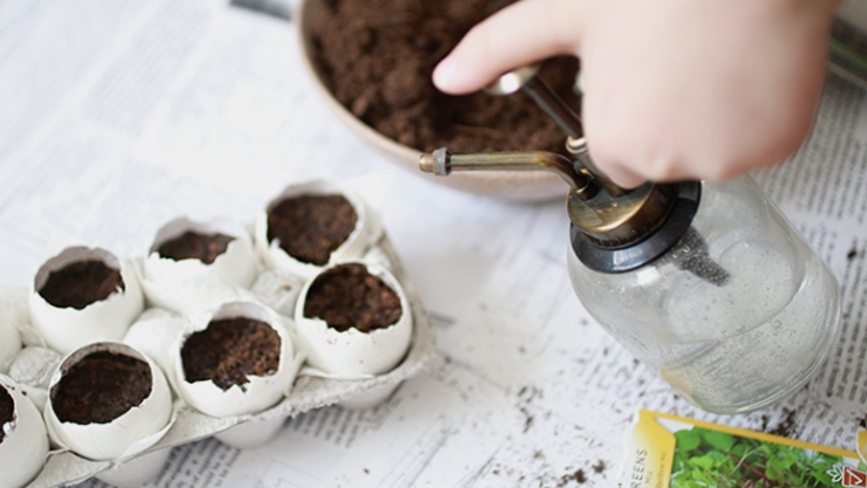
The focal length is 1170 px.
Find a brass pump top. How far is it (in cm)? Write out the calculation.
Position in the image: (578, 170)
Edges: (488, 91), (688, 225)
Size in pixels = sqrt((688 - 488)**2 + (225 - 91)**2) = 241 px
Actual size ~ 7.6 cm
Distance = focal length * actual size / size in pixels = 1170 * 7.6 / 241 = 36.9 cm
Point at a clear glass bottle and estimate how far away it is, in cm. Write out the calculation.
Position in the image: (682, 272)
Edges: (489, 91), (814, 370)
Size in pixels = sqrt((814 - 489)**2 + (370 - 91)**2) = 428 px
Actual size ~ 14.6 cm
Distance = focal length * actual size / size in pixels = 1170 * 14.6 / 428 = 39.9 cm
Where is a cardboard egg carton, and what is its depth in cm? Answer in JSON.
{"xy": [188, 429], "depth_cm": 42.4}
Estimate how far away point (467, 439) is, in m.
0.46
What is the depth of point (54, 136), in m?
0.56
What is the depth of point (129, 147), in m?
0.56
